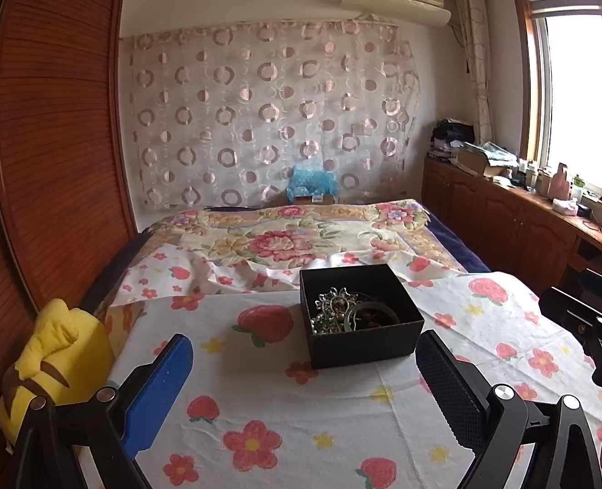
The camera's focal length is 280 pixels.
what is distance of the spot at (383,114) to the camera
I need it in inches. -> The spot at (383,114) sits about 76.4 inches away.
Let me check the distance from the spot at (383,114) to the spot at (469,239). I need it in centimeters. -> Around 114.3 centimeters.
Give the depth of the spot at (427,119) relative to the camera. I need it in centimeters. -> The camera is 200.3 centimeters from the spot at (427,119).
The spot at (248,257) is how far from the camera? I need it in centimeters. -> 108.1 centimeters, roughly.
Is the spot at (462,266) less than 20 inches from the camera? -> No
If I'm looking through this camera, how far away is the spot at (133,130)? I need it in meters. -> About 1.773 meters from the camera.
